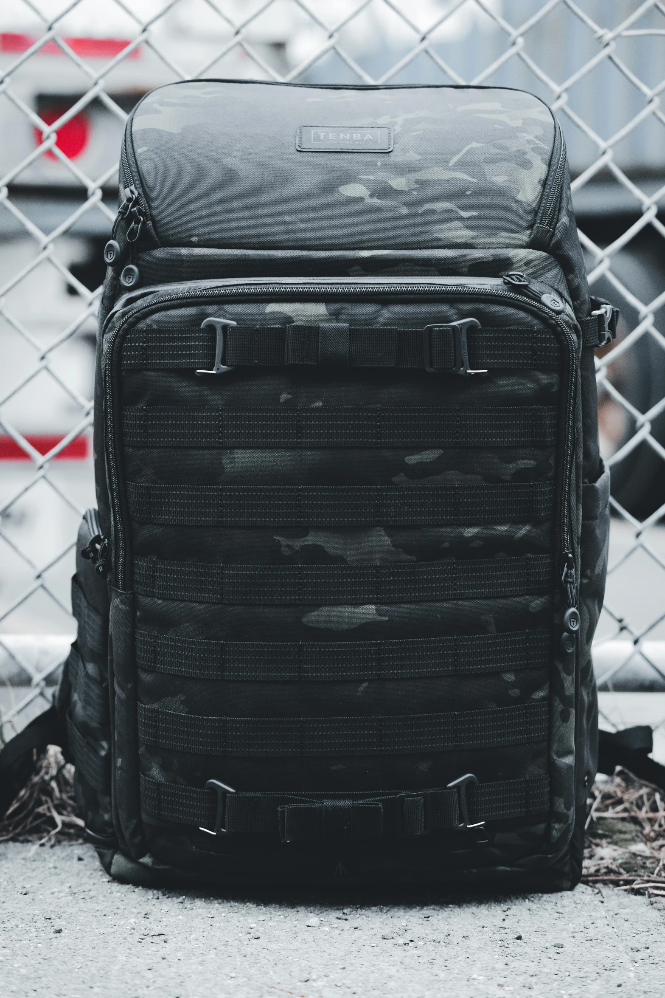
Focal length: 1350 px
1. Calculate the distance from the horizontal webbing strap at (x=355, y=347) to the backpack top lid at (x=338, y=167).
13 centimeters
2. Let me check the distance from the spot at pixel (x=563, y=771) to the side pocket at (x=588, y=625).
10 centimeters
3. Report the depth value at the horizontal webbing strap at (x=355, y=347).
83 centimeters
